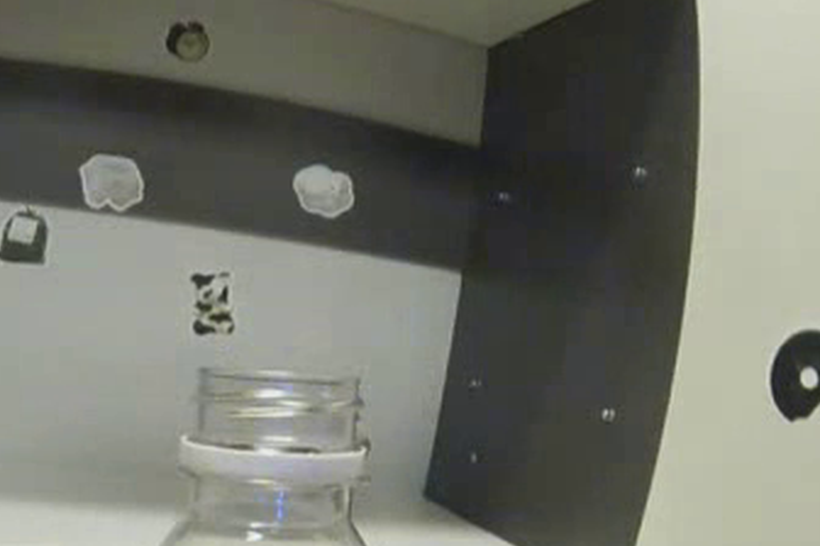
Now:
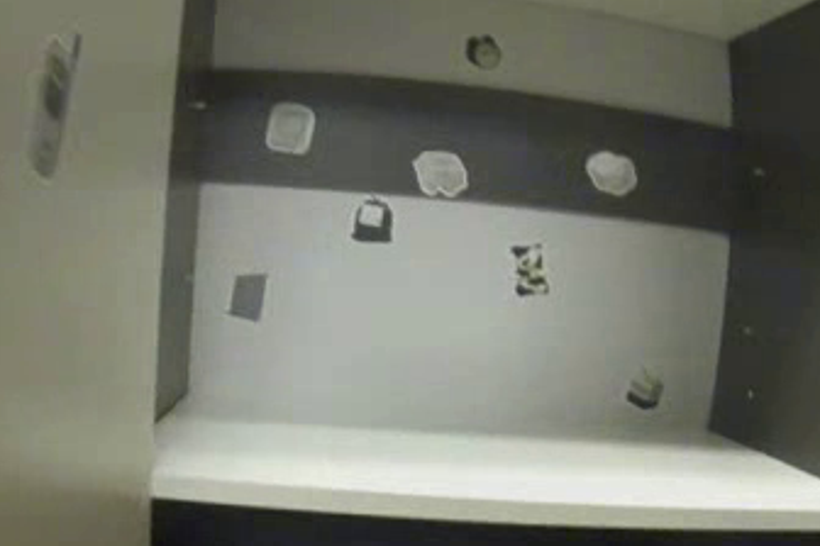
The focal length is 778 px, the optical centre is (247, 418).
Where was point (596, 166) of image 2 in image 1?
[306, 183]
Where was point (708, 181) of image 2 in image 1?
[443, 207]
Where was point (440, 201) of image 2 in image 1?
[108, 216]
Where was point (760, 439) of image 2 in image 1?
[487, 515]
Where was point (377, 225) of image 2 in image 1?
[28, 242]
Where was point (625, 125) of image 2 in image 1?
[350, 136]
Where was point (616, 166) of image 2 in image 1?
[330, 184]
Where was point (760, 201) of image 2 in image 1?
[502, 232]
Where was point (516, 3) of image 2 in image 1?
out of view
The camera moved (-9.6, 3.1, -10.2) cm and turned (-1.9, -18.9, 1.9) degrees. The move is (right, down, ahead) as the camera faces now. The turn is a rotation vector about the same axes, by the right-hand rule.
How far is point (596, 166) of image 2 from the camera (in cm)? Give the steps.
Match in image 1: (306, 183)
Lens distortion: too large to triangulate
Estimated depth ≈ 62.2 cm
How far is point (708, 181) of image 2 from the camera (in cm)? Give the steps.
Match in image 1: (443, 207)
Lens distortion: too large to triangulate
Estimated depth ≈ 61.3 cm
